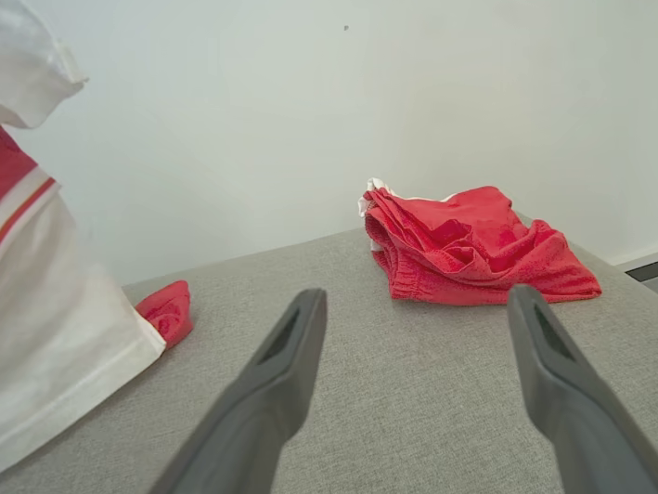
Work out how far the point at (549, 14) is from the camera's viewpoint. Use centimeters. 63.8 cm.
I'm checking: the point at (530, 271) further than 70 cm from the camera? No.
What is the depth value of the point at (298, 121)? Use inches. I'd say 25.7 in.
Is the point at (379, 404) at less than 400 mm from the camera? Yes.
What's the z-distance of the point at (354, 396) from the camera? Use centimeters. Roughly 26.9 cm.
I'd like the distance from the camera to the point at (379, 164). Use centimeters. Around 68.5 cm.
